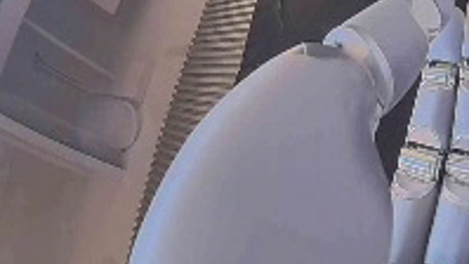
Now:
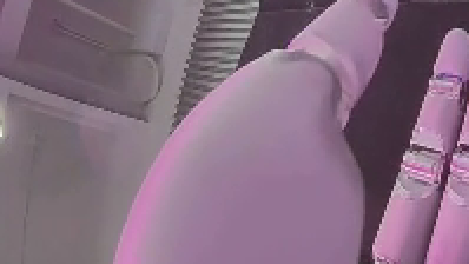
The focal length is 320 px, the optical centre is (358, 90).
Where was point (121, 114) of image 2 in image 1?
[97, 158]
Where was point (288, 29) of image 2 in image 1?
hidden
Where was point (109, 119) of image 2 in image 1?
[85, 161]
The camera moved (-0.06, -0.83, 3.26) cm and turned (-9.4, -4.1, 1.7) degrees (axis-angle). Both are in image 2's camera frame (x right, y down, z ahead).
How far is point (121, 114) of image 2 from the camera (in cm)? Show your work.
Match in image 1: (97, 158)
Lens distortion: too large to triangulate
Depth ≈ 144.9 cm
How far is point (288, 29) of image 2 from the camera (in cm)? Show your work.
Match in image 1: hidden, so can't triangulate
Depth ≈ 101.8 cm
